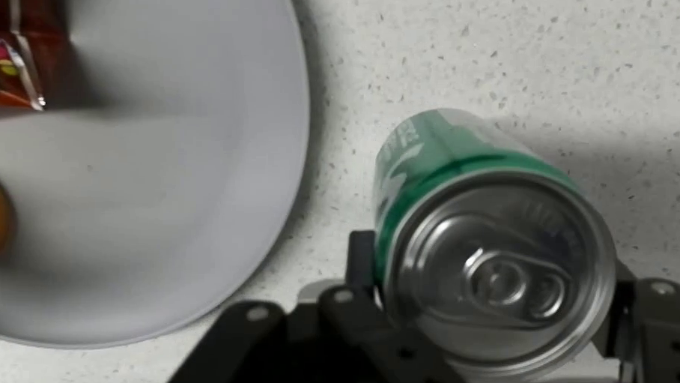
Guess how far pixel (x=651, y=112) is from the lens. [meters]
0.238 m
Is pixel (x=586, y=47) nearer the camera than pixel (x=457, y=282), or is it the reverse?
Pixel (x=457, y=282)
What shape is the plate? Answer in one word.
Round
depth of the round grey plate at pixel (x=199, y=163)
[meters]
0.266 m
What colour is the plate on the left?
Grey
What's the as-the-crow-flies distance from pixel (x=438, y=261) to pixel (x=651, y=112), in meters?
0.164 m
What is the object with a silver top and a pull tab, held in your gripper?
A drink can
